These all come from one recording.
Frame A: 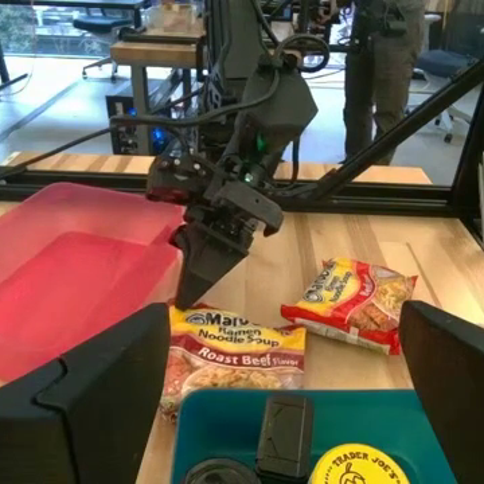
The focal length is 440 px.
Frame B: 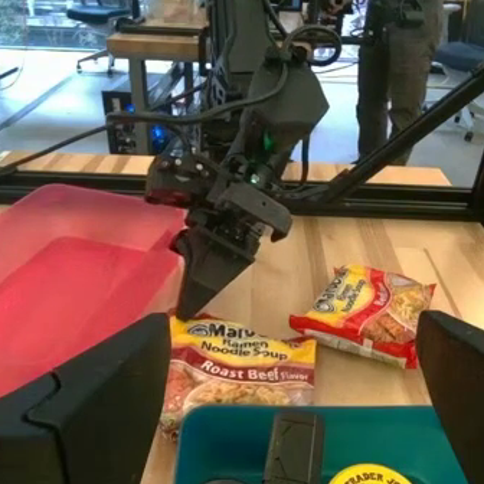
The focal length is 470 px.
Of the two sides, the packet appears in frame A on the right.
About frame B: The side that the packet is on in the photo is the right.
